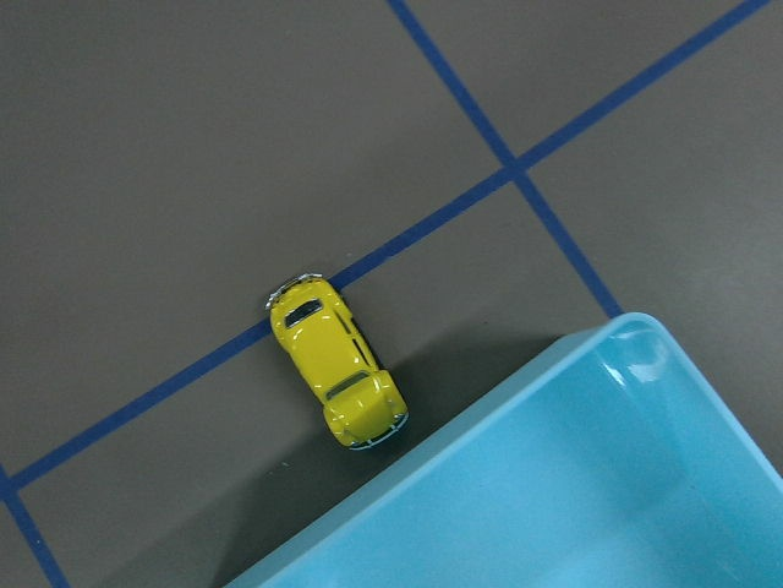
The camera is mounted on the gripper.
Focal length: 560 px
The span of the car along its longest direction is 11.7 cm.
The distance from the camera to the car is 33.8 cm.
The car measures 4.3 cm across.
